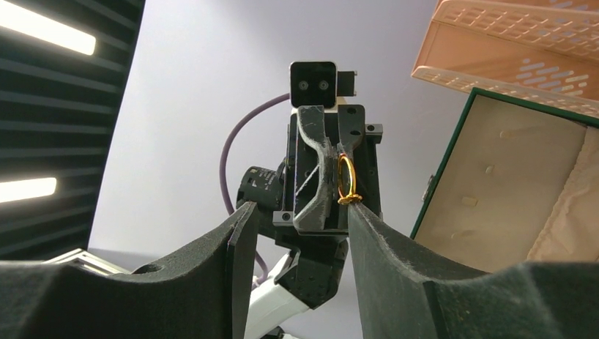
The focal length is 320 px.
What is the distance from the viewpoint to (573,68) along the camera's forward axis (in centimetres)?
41.3

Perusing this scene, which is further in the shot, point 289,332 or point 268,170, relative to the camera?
point 289,332

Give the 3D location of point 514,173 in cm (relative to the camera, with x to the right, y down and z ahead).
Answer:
(22.0, 0.4, 31.9)

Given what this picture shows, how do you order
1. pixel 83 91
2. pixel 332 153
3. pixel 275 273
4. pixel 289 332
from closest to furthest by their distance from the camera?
pixel 332 153 < pixel 275 273 < pixel 289 332 < pixel 83 91

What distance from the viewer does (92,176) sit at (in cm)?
276.2

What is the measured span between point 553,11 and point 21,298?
0.44 metres

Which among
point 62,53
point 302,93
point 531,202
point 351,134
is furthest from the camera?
point 62,53

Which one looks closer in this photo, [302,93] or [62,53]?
[302,93]

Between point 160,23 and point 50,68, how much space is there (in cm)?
189.0

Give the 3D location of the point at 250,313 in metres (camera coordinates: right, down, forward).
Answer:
(-0.062, 0.184, 0.404)

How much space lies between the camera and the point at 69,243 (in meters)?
2.81

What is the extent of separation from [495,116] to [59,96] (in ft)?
8.88

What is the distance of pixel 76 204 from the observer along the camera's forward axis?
2.72m

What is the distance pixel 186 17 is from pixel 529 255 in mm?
795

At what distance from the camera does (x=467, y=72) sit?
0.44 meters

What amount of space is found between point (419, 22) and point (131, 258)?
90.6cm

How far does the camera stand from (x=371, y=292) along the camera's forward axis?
0.311 ft

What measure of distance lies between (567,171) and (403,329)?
0.34 metres

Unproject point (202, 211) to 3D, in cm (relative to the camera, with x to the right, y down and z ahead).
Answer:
(-24.0, 10.4, 79.3)

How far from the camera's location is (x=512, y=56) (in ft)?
1.39

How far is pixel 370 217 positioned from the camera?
0.387 feet

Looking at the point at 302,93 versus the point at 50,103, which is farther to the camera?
the point at 50,103

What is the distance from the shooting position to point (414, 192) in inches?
26.62
